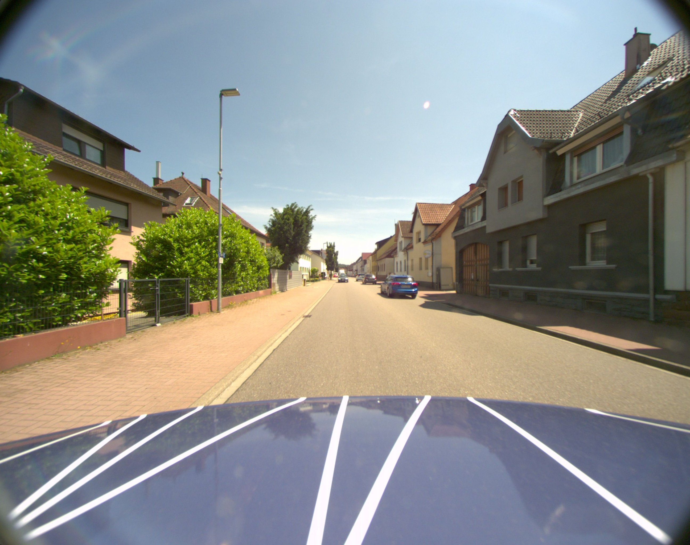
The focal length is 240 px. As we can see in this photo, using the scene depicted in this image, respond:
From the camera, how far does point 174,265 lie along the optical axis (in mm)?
7964

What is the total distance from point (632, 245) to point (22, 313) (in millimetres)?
14108

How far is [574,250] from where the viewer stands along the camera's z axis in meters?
8.98

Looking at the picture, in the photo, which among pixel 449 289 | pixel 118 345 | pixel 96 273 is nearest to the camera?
pixel 96 273

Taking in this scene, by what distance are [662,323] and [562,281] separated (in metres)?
3.07

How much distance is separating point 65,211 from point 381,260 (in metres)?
50.8

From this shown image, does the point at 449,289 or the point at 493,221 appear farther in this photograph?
the point at 449,289

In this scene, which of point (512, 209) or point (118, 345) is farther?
point (512, 209)

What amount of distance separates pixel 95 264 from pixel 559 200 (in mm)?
14439

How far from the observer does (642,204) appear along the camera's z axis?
22.6 feet

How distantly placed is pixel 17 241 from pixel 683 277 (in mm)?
13793

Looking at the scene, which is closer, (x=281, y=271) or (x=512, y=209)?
(x=512, y=209)

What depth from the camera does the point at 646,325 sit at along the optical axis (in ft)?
22.5

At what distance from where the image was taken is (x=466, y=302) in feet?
44.4

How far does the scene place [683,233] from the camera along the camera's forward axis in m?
6.10

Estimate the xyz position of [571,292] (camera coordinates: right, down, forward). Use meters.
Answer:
(8.38, 0.63, 9.00)

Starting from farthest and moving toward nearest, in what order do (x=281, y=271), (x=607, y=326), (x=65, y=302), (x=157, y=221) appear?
(x=281, y=271) > (x=157, y=221) > (x=607, y=326) > (x=65, y=302)

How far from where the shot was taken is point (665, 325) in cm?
646

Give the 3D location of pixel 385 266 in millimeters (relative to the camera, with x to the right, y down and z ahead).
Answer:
(7954, -1788, 49404)

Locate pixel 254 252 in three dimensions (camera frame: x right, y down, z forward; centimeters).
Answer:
(-523, -128, 1375)

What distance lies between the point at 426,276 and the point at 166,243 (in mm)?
21736

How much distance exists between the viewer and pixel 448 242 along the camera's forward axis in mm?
22026

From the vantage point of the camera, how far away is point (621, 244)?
7.43 metres
